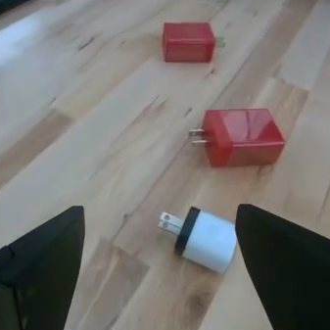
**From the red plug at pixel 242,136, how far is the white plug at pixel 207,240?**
10 centimetres.

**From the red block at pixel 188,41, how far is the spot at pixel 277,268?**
32 centimetres.

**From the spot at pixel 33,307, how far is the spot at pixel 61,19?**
44 centimetres.

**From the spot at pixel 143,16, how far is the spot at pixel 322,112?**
27 centimetres.

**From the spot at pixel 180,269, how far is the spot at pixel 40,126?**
18 centimetres.

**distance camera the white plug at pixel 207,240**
20 centimetres.

